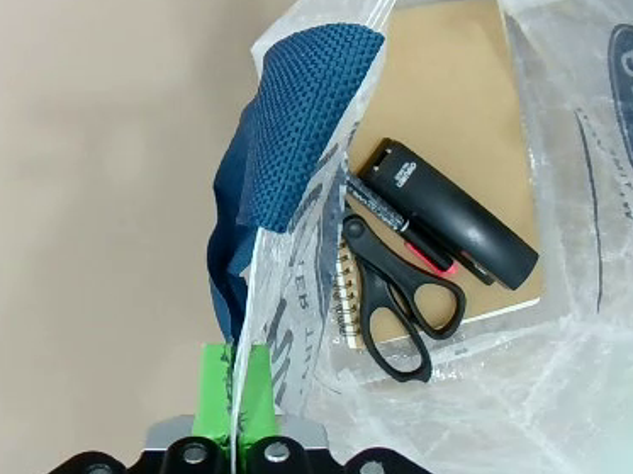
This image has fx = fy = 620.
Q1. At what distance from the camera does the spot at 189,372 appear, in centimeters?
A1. 38.7 centimeters.

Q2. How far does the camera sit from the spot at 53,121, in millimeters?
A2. 352 millimeters.

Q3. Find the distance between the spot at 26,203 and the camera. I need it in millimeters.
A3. 352 millimeters.

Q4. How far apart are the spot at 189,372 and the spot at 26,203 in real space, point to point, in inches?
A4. 6.0 inches.

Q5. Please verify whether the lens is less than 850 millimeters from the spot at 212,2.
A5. Yes.

